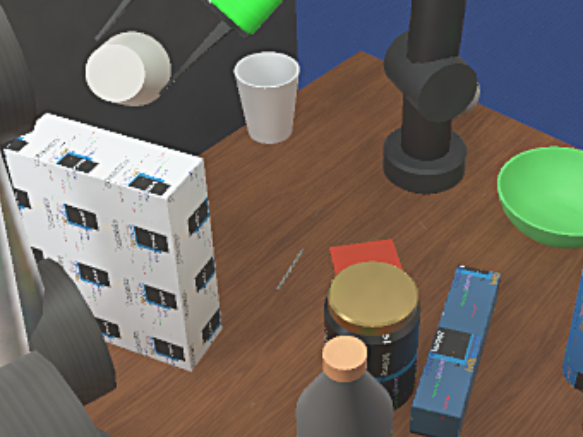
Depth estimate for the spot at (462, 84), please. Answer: Close to 104.1 cm.
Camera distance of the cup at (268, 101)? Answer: The cup at (268, 101) sits about 115.0 cm away.
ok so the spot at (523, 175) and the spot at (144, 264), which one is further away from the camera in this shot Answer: I think the spot at (523, 175).
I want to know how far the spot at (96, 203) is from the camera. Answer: About 85.2 cm.
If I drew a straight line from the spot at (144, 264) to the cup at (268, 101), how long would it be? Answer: Somewhere around 33.7 cm.
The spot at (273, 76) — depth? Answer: That's 120.2 cm.
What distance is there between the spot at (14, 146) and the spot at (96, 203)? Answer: About 8.4 cm.
